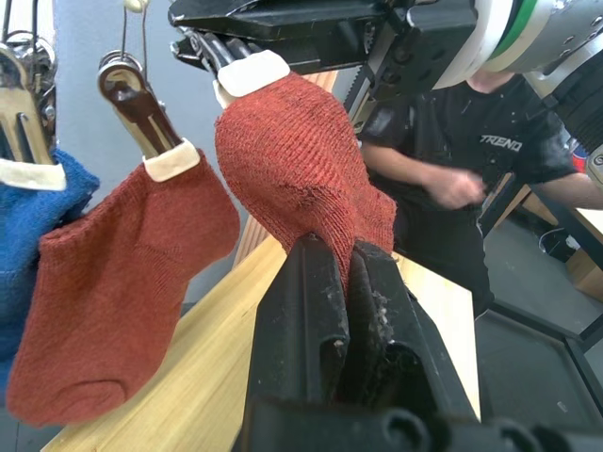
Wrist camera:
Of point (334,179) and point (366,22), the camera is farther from point (366,22).
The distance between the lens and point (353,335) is 7 centimetres.
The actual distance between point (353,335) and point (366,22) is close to 10 centimetres.
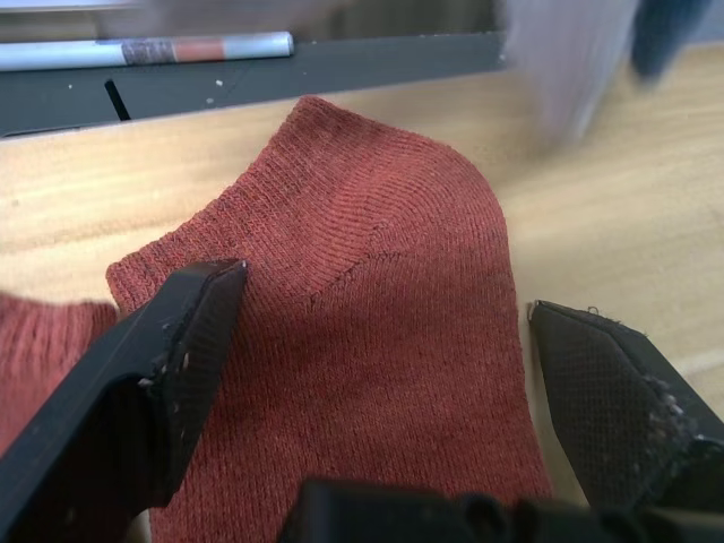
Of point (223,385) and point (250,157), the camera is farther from point (250,157).
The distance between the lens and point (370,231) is 11 centimetres.
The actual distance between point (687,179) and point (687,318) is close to 5 centimetres.
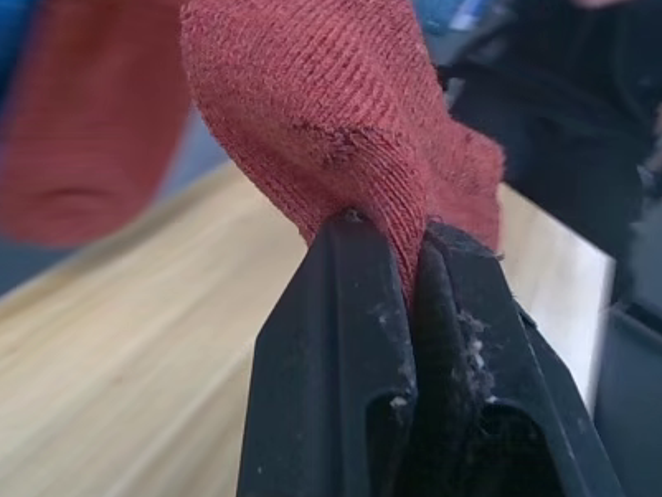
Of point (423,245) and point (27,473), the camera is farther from point (27,473).
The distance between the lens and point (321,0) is 9 centimetres.
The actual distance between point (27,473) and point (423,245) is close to 24 centimetres.
